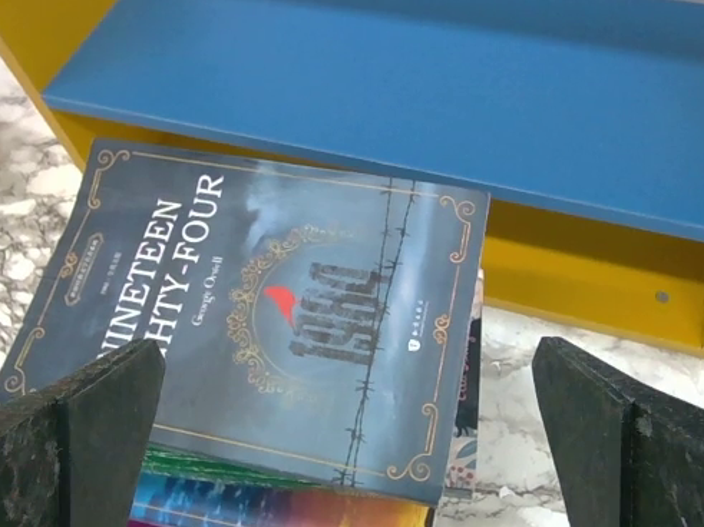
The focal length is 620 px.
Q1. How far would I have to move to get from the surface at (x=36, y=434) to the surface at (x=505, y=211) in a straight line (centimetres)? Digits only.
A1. 45.9

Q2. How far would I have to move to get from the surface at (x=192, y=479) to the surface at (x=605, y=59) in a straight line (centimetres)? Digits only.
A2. 36.7

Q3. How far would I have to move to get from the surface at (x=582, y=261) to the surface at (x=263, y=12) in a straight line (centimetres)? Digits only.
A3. 31.1

